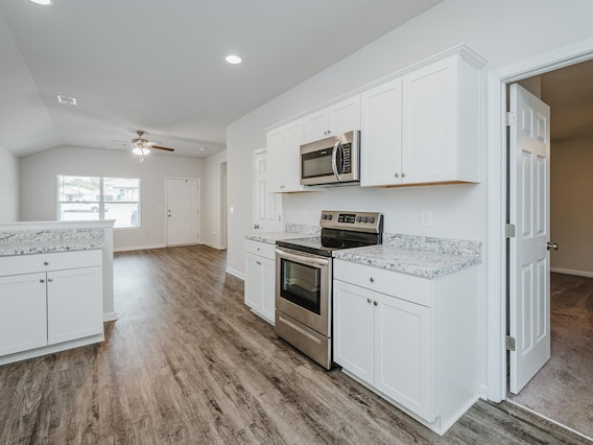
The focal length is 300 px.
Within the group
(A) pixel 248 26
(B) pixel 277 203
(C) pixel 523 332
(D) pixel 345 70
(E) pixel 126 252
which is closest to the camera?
(C) pixel 523 332

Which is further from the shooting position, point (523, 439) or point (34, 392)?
point (34, 392)

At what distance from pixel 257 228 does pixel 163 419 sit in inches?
123

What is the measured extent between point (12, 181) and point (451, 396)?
884 centimetres

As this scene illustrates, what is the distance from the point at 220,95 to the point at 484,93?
336cm

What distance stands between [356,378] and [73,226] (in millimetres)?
3182

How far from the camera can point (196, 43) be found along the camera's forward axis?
2864mm

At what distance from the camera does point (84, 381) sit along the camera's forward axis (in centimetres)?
227

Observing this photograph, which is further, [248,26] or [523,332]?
[248,26]

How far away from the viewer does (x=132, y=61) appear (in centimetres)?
326

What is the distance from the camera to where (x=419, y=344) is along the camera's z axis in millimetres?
1651

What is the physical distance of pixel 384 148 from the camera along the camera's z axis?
2.20 m

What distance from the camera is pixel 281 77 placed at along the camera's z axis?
360 centimetres

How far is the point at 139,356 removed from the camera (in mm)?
2624

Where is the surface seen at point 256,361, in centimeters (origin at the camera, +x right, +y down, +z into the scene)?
(-33, 116, 249)

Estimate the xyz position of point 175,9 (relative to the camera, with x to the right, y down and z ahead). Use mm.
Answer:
(-937, -1661, 2373)

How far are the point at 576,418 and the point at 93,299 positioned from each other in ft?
12.4

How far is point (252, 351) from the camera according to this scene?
105 inches

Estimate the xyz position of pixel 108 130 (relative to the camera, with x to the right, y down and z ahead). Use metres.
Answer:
(-3.80, -1.87, 6.21)

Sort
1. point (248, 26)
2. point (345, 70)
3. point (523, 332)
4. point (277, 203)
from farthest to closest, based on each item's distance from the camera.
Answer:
1. point (277, 203)
2. point (345, 70)
3. point (248, 26)
4. point (523, 332)

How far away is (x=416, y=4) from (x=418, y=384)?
2.63 metres

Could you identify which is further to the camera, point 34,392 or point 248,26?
point 248,26

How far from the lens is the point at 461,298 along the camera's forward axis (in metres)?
1.80
